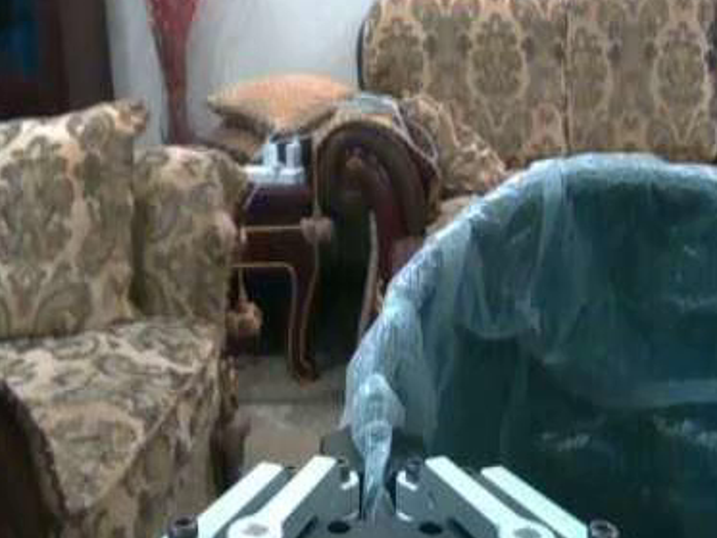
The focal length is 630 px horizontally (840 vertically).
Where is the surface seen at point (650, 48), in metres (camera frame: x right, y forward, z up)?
(1.067, 2.290, 0.606)

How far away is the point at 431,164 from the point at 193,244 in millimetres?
838

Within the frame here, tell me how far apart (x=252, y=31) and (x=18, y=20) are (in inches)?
36.45

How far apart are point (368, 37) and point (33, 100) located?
51.55 inches

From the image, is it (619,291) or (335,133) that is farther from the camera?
(335,133)

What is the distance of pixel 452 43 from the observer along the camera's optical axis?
233.8 centimetres

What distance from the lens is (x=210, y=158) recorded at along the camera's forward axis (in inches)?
55.59

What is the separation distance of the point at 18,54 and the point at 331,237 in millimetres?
1451

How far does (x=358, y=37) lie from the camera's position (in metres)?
2.565

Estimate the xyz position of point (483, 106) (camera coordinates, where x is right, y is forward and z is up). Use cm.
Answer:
(46.6, 233.9, 45.9)

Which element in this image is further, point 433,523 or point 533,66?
point 533,66

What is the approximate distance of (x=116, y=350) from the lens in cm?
113.6

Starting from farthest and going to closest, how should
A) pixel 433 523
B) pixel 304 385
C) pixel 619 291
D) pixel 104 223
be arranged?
pixel 304 385 → pixel 104 223 → pixel 619 291 → pixel 433 523

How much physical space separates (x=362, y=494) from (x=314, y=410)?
176.8 centimetres

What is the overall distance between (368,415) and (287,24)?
262.3 centimetres

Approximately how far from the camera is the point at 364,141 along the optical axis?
1831mm

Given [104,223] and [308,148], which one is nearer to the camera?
[104,223]

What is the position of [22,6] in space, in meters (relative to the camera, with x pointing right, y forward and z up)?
(-1.304, 2.342, 0.763)

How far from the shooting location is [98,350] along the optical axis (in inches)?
44.30

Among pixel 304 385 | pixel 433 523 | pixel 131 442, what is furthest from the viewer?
pixel 304 385

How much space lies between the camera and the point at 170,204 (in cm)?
135.3

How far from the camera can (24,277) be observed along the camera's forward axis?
3.977ft

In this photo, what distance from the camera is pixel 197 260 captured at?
52.88 inches
